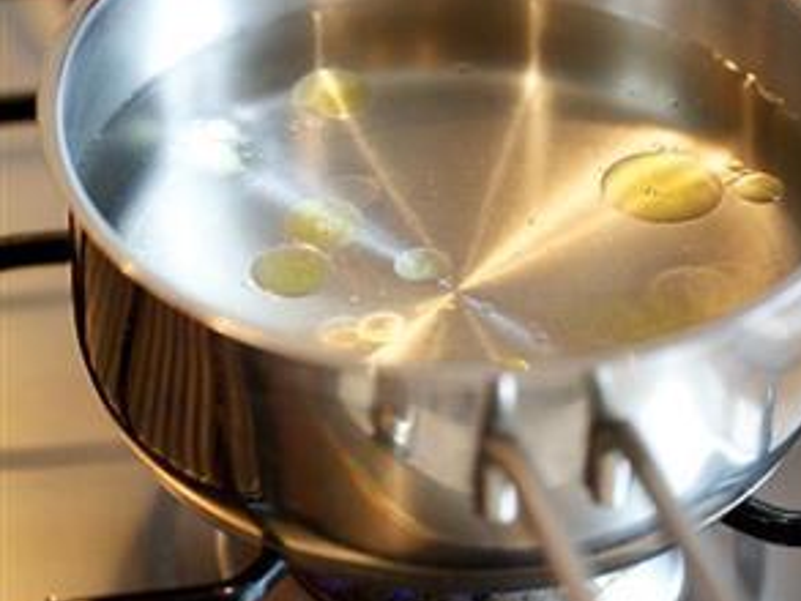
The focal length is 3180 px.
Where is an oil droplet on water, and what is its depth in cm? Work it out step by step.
Pixel: (662, 187)
Opposite edges: (602, 184), (720, 189)
Size in pixels = √((720 - 602)² + (189 - 184)²) = 118 px
True size ≈ 2.7 cm
Distance = focal length × true size / size in pixels = 3180 × 2.7 / 118 = 72.8 cm
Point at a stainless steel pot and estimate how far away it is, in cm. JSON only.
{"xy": [460, 419], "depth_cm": 59.9}
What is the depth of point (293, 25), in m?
0.76
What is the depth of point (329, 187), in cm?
73.5
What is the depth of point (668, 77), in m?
0.76
